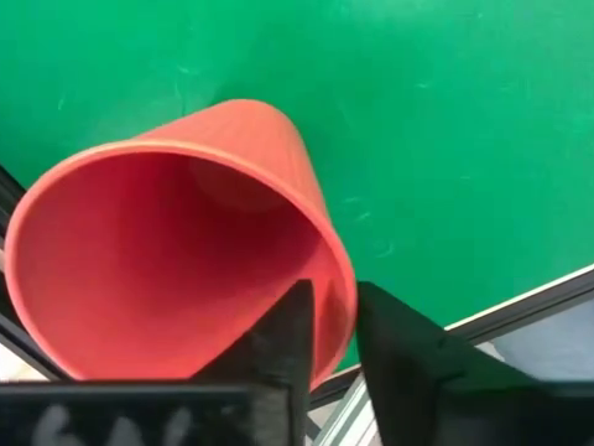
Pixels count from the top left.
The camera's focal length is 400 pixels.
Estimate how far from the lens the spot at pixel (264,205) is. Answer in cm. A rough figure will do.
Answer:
20
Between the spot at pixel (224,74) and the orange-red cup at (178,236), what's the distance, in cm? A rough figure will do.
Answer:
7
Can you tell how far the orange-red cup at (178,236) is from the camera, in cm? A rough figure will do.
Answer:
17
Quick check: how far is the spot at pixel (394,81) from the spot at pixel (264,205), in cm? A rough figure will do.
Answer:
8
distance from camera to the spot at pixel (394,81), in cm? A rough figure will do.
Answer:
18
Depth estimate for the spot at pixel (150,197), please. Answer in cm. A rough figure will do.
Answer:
16
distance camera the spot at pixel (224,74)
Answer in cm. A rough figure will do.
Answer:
18
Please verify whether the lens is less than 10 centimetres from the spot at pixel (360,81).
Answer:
no
